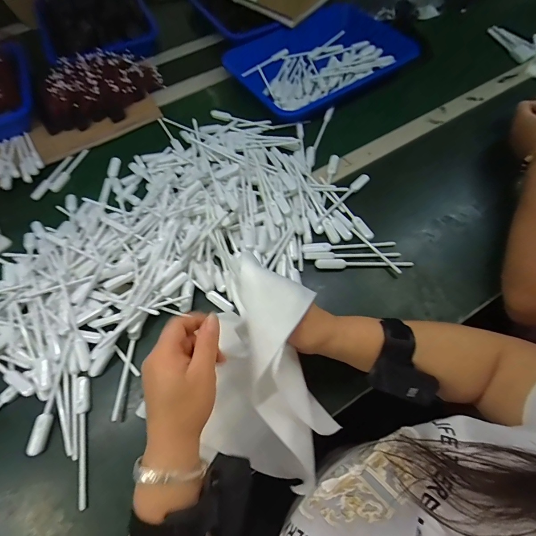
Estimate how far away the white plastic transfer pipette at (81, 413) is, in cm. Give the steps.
Edge pixels: (82, 376), (82, 511)
True size ≈ 16.3 cm
Size in pixels = 511 - 376 = 135 px
Focal length ≈ 310 px
Distance from the camera = focal length · true size / size in pixels = 310 · 16.3 / 135 = 37.4 cm
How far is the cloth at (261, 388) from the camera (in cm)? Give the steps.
Edge pixels: (248, 252), (304, 494)
True size ≈ 27.8 cm
Size in pixels = √((304 - 248)² + (494 - 252)²) = 248 px
Distance from the camera = focal length · true size / size in pixels = 310 · 27.8 / 248 = 34.8 cm
